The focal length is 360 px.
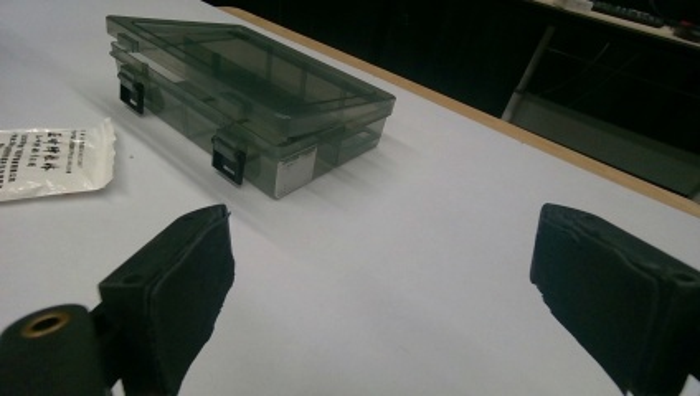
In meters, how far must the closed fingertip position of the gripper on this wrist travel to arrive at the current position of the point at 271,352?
0.09

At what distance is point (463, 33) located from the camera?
1896 millimetres

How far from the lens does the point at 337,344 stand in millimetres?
166

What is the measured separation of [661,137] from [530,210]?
169.1cm

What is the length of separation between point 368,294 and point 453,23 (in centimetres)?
203.3

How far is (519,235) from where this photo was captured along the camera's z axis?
263mm

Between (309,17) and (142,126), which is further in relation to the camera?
(309,17)

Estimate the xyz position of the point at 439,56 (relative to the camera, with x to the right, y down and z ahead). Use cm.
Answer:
(50.9, -79.4, 201.1)

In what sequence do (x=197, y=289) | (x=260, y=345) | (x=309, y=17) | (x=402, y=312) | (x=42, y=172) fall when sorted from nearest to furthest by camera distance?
(x=197, y=289)
(x=260, y=345)
(x=402, y=312)
(x=42, y=172)
(x=309, y=17)

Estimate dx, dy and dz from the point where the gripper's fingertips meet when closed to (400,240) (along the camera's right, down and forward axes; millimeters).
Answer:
(24, 21, 119)

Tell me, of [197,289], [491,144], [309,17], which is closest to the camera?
[197,289]

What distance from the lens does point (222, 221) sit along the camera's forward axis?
8.4 centimetres

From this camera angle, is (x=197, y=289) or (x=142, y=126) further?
(x=142, y=126)

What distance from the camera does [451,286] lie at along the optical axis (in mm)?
209

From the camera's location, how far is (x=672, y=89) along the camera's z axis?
1.43 meters

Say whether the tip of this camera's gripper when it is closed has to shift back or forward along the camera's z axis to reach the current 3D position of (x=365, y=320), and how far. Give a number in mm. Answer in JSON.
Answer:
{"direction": "forward", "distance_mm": 67}

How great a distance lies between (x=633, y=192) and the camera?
35.6cm

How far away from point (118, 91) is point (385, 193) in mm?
248

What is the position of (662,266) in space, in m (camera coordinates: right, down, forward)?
(0.055, 0.012, 0.062)

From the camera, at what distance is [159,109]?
280 millimetres

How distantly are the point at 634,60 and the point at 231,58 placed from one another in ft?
5.60

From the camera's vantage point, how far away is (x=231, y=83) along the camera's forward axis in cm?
22.5

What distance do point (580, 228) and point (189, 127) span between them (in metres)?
0.26

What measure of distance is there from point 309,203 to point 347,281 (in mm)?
67

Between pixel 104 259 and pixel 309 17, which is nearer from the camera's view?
pixel 104 259

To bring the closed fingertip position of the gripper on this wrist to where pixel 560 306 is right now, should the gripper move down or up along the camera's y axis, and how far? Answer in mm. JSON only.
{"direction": "down", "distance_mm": 18}

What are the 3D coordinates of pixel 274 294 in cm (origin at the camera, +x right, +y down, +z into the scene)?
(-3.7, 4.9, 18.1)
